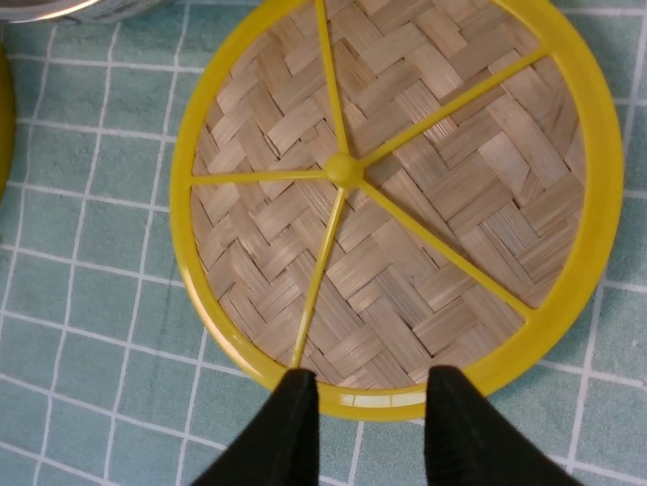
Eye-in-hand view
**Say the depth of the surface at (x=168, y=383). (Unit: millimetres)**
~343 millimeters

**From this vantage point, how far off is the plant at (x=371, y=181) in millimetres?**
Not in the image

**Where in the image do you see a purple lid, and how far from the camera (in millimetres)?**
Not in frame

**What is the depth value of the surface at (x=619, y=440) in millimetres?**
~254 millimeters

